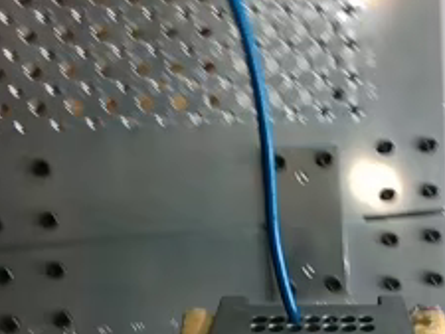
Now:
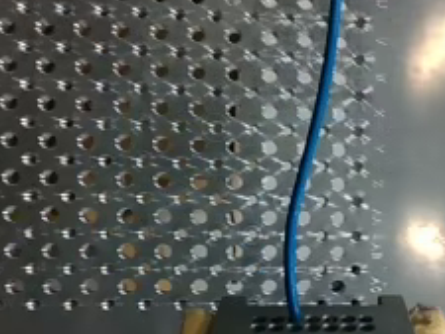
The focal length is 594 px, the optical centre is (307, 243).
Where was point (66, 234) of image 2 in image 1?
[83, 55]
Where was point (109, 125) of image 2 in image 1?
out of view
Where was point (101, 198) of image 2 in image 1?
[113, 19]
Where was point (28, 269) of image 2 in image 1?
[51, 92]
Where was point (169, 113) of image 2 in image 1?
out of view
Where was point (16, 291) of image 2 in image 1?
[42, 114]
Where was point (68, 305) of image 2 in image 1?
[92, 125]
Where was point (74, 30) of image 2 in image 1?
out of view
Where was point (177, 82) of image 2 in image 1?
out of view
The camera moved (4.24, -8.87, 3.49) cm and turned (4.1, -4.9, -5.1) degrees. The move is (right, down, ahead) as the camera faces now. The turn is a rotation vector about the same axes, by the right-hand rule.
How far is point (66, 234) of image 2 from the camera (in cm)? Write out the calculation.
In image 1: (83, 55)
Lens distortion: small
Corrected for the turn = (83, 55) rotated by (-4.1, 4.9, 5.1) degrees = (158, 89)
Shift in y = 89 - 234 = -145 px
Pixels from centre = 89 - 243 = -154 px
Depth = (focal length · move down - pixels from centre · move ahead) / shift = (594 · (-8.87) - (-154) · 3.49) / (-145) = (-5268.78 - (-537.46)) / (-145) = -4731.32 / (-145) = 32.6 cm
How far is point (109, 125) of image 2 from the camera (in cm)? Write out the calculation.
In image 1: out of view, so can't triangulate
Estimated depth ≈ 32.9 cm
